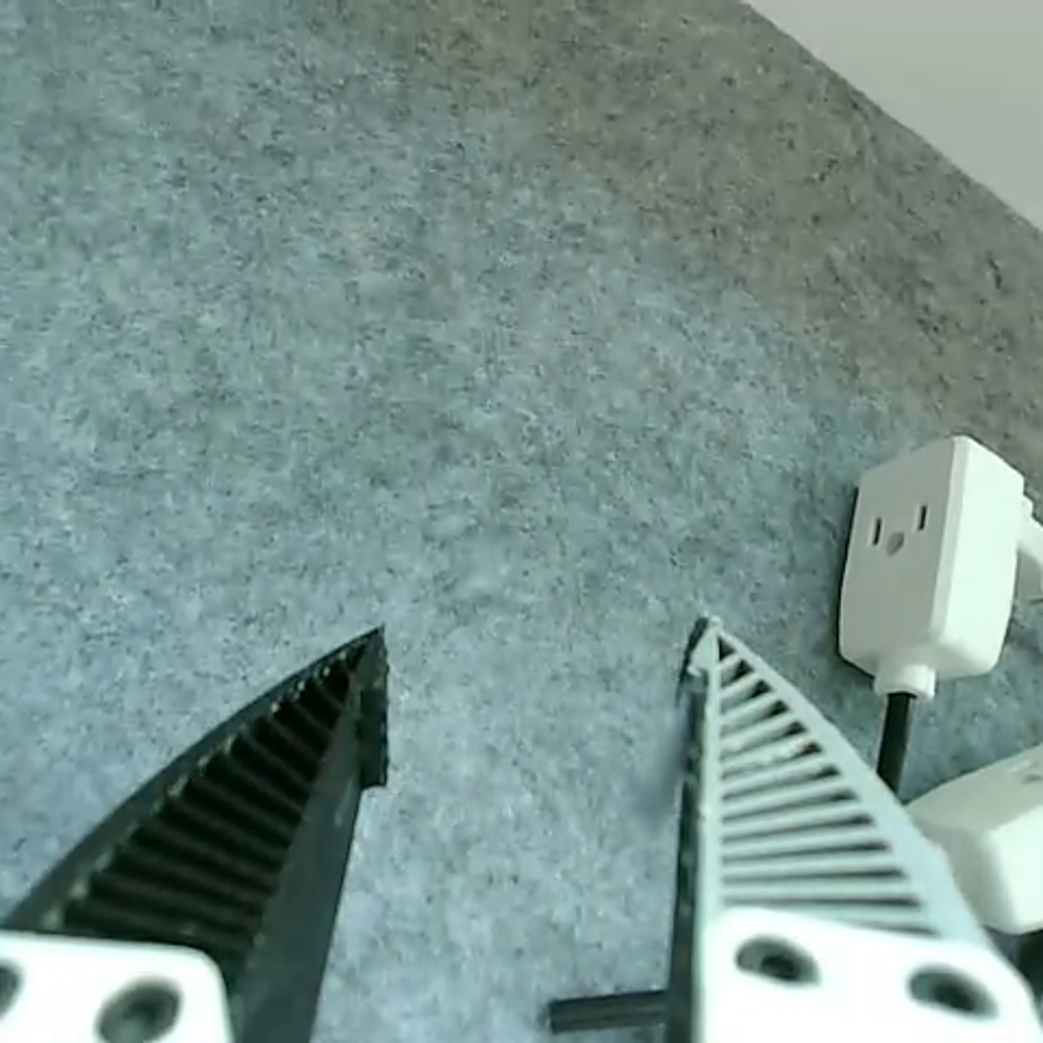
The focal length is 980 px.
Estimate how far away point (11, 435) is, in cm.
18.1
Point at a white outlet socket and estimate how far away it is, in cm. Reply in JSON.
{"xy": [937, 555], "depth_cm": 20.8}
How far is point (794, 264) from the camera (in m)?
0.278
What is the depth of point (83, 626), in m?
0.171
